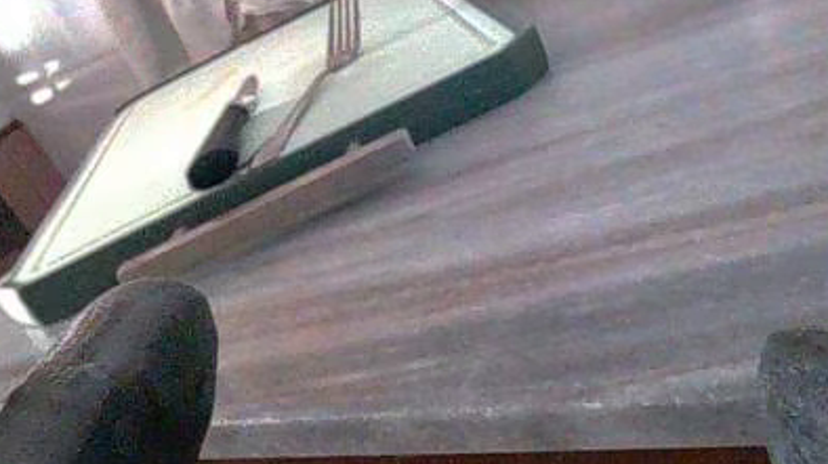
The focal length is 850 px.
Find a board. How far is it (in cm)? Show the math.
Location: (387, 74)
Edge pixels: (31, 244), (491, 14)
Size in pixels = sqrt((491 - 31)^2 + (244 - 14)^2) = 514 px
Actual size: about 26.8 cm
Depth = focal length * actual size / size in pixels = 850 * 26.8 / 514 = 44.3 cm
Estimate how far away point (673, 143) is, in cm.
28.2
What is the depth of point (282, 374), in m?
0.266
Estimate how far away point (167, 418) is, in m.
0.086
